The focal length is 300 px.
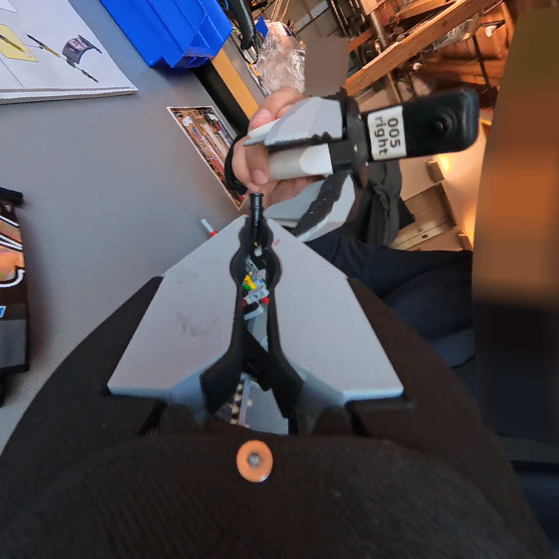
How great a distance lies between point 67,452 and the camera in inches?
2.17

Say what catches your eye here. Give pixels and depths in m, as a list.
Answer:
- black pin (255, 205): 0.132 m
- grey counter (99, 169): 0.211 m

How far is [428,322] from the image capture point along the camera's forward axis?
36.3cm

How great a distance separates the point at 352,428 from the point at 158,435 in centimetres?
3.7

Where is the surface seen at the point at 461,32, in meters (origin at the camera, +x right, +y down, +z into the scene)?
(2.304, -3.176, 3.745)

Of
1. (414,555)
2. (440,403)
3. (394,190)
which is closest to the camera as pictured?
(414,555)

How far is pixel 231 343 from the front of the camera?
0.248 ft

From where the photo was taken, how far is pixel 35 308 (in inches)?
5.48

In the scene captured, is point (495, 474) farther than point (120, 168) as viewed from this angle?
No

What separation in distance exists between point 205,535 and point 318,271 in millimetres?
70

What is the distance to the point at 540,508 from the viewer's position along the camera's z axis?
0.819 feet

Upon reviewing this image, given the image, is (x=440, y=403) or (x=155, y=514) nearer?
(x=155, y=514)

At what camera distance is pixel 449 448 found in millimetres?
61

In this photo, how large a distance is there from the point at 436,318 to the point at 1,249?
0.38 meters

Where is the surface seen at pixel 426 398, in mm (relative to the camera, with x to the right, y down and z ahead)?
(30, 24, 68)

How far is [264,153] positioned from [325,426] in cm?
22.4

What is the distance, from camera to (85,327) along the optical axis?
15.8 cm

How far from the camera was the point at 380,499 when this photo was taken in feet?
0.17
